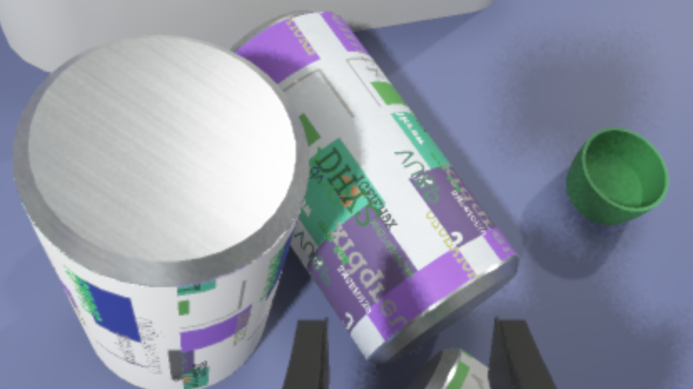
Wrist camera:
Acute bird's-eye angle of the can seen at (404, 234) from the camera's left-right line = 56 deg
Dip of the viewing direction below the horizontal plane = 61 deg
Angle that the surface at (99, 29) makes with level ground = 90 deg
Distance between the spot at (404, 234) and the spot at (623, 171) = 155 millimeters
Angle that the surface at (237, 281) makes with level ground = 90 deg
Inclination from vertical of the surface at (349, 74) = 76 deg
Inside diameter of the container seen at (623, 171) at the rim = 39 millimeters
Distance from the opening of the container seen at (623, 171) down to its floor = 16 millimeters
